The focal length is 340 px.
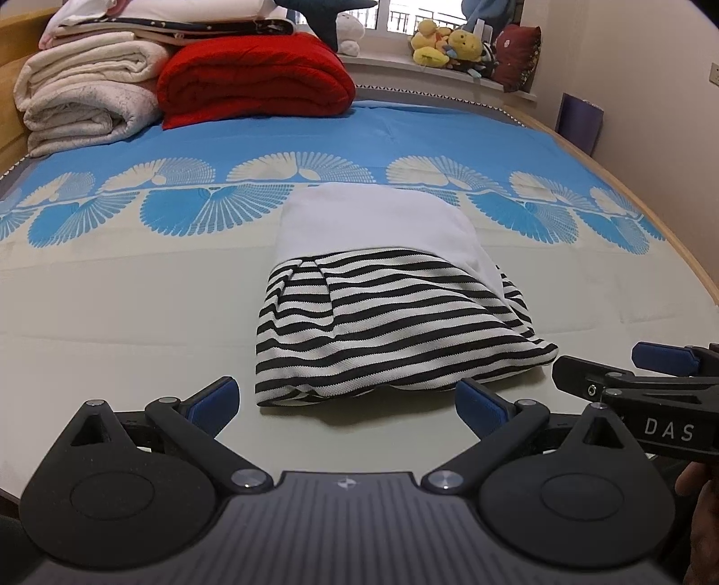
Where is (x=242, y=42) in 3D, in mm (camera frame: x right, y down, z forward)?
(-291, -694, 674)

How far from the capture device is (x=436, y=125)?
905mm

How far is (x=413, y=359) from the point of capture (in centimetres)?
25.6

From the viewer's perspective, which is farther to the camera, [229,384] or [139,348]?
[139,348]

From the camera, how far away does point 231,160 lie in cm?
62.1

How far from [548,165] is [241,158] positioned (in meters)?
0.84

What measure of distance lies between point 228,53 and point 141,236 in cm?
59.2

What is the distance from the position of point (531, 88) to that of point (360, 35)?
2.781 feet

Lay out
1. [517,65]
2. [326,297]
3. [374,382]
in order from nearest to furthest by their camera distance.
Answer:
[374,382], [326,297], [517,65]

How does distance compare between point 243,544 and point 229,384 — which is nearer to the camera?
point 243,544

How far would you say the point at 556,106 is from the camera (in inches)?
47.75

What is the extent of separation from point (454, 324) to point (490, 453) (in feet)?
0.69

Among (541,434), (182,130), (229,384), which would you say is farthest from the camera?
(182,130)

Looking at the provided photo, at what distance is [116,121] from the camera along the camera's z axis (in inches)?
27.37

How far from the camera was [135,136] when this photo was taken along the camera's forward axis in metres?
0.74

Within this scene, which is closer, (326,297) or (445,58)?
(326,297)

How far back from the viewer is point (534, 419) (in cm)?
8.1

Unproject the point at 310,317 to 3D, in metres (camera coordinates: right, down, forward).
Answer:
(-0.032, 0.014, 0.268)

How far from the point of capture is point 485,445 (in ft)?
0.23

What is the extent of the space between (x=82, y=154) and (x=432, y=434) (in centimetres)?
109.0

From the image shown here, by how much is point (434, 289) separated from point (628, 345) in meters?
0.34

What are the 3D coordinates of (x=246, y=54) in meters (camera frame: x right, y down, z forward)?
(-0.268, -0.636, 0.666)

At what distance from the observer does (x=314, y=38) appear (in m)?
0.82
